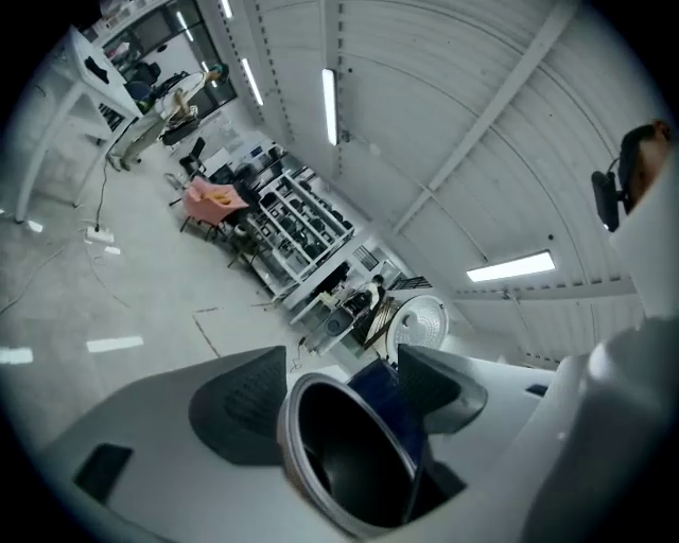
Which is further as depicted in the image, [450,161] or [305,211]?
[305,211]

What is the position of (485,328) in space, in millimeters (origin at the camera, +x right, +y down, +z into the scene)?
(3253, 1341, 2840)

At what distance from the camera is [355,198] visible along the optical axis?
340.3 cm

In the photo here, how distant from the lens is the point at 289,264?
109.15 inches

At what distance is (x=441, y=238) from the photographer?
245.1 centimetres

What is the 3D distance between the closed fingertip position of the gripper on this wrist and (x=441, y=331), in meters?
0.558

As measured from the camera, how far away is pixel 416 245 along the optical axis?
3221 mm

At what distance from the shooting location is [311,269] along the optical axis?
315.0cm

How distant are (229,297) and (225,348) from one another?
2.456 feet

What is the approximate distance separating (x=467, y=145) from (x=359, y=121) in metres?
1.617

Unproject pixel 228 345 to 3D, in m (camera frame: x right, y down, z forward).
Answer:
(-0.933, 0.614, 1.069)

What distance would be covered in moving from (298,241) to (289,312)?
1336mm

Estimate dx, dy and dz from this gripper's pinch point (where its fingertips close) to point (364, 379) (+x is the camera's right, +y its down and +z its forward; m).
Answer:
(0.039, 0.190, 0.204)

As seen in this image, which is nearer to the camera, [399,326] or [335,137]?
[399,326]

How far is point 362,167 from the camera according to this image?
2.657 meters

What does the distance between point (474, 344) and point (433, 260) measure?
2.228m

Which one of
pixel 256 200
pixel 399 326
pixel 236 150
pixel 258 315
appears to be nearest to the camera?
pixel 399 326

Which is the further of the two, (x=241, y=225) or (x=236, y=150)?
(x=236, y=150)

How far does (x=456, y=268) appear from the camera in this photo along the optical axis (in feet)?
8.731

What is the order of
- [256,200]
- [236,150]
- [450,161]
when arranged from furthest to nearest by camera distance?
[236,150], [256,200], [450,161]

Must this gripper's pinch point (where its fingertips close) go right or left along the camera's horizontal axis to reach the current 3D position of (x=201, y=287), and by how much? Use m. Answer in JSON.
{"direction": "left", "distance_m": 1.389}

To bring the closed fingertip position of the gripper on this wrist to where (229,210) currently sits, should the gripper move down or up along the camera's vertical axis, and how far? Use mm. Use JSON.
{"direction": "up", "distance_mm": 902}

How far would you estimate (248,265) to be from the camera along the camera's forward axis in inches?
109.52

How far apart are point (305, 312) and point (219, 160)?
203.48 inches

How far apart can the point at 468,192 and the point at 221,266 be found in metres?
3.293

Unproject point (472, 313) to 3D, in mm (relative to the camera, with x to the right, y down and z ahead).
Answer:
(2894, 977, 2957)

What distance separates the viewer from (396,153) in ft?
6.210
